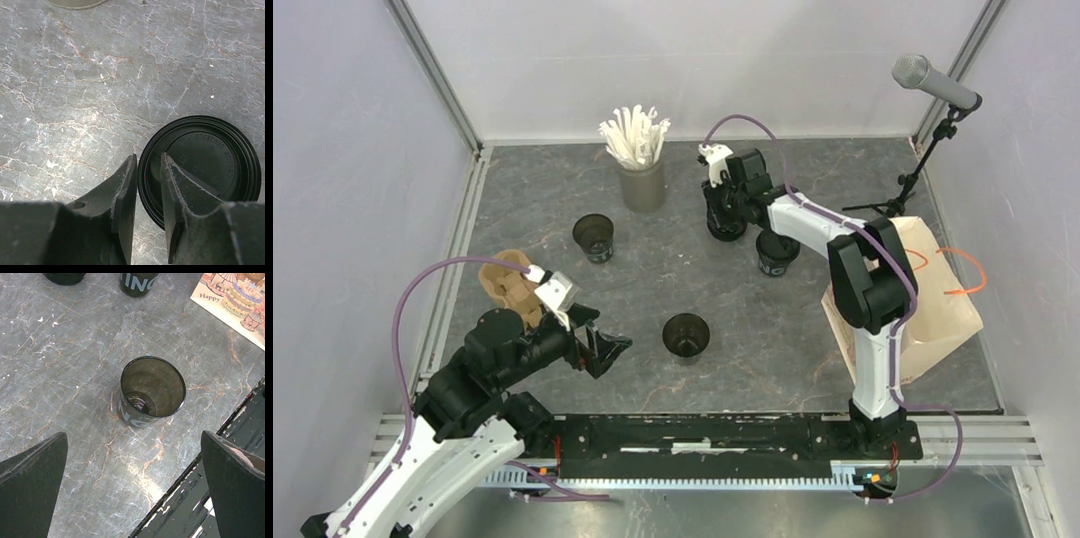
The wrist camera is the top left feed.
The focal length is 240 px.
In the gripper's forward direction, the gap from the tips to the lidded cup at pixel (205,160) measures 2 centimeters.
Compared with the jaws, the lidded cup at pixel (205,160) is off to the right.
